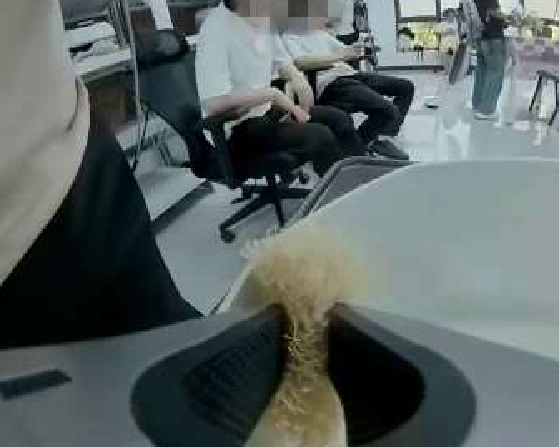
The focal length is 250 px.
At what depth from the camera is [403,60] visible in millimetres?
4211

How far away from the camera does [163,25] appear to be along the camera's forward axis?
44.94 inches

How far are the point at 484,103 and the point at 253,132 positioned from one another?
241.9cm

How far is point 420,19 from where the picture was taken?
3608 millimetres

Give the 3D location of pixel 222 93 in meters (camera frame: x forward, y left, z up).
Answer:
(0.802, 0.210, 0.444)

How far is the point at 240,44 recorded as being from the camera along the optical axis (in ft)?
2.569

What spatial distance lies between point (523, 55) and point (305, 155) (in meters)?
2.121

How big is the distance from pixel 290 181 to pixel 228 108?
74.7 cm

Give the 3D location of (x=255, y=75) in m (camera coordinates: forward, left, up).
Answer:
(0.856, 0.103, 0.556)

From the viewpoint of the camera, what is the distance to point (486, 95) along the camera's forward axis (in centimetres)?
175.0

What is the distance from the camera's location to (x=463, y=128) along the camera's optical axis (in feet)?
5.966

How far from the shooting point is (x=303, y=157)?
96.8 cm

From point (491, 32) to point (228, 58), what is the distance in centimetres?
230.8

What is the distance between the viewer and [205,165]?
109.3cm

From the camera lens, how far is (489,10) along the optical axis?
1191 millimetres

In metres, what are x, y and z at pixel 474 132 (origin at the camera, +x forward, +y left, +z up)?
(1.732, -1.721, 0.767)
